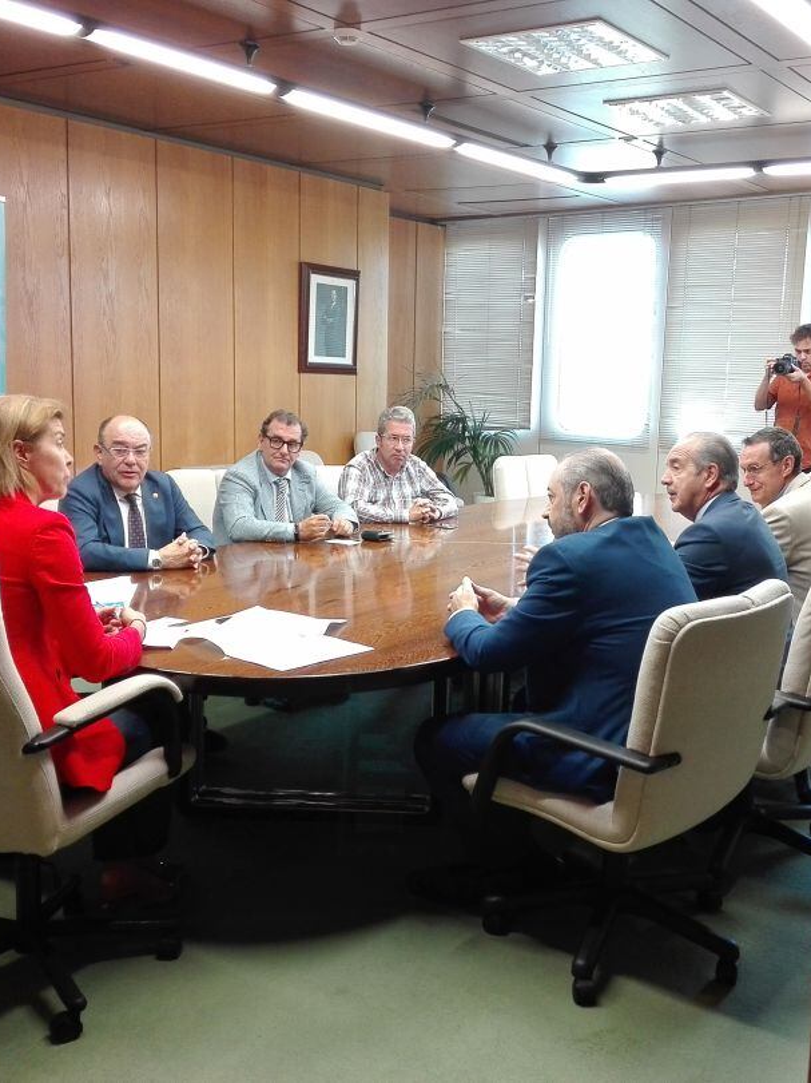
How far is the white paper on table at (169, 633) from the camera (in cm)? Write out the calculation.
Endpoints: (144, 634), (186, 633)
Actual span ~ 10.5 cm
Apparent span = sqrt((186 - 144)**2 + (634 - 633)**2) = 42 px
Focal length ~ 1070 px
Depth = focal length * actual span / apparent span = 1070 * 10.5 / 42 = 267.5 cm
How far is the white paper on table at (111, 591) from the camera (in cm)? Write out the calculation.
Endpoints: (88, 594), (137, 585)
Actual span ~ 14.3 cm
Apparent span = sqrt((137 - 88)**2 + (594 - 585)**2) = 50 px
Depth = focal length * actual span / apparent span = 1070 * 14.3 / 50 = 306.0 cm
